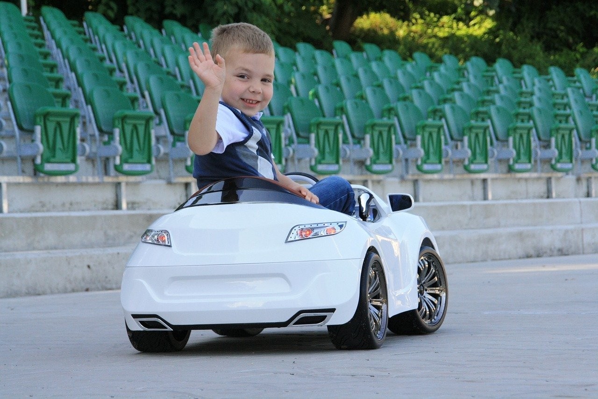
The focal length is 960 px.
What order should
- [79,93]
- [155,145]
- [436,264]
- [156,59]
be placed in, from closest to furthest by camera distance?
[436,264] < [155,145] < [79,93] < [156,59]

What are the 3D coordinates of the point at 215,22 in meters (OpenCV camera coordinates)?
(-1.76, -3.73, 20.19)

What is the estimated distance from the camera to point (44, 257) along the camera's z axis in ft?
27.8

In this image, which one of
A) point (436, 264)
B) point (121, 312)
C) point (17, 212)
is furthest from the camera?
point (17, 212)

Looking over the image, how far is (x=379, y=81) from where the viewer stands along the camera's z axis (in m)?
16.3

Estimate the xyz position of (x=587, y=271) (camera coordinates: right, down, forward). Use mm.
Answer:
(2981, 739, 9883)

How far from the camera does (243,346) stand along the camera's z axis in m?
4.98

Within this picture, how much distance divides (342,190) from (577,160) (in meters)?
11.3

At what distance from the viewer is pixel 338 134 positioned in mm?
11711

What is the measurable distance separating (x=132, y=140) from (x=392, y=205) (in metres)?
5.37

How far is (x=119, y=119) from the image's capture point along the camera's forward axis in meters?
10.0

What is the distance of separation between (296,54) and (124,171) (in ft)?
28.3

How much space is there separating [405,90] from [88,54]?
5795mm

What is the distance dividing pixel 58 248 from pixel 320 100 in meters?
5.72

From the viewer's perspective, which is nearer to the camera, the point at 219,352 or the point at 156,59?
the point at 219,352

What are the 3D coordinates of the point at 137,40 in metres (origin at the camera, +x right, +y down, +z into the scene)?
(-3.14, -3.07, 18.55)

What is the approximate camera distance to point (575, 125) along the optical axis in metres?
16.0

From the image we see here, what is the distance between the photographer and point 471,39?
1066 inches

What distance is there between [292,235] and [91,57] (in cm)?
1019

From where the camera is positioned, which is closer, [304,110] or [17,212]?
[17,212]

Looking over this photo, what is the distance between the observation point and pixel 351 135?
42.1 ft

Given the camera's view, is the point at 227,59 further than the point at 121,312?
No

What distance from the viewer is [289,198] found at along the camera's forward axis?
14.9ft
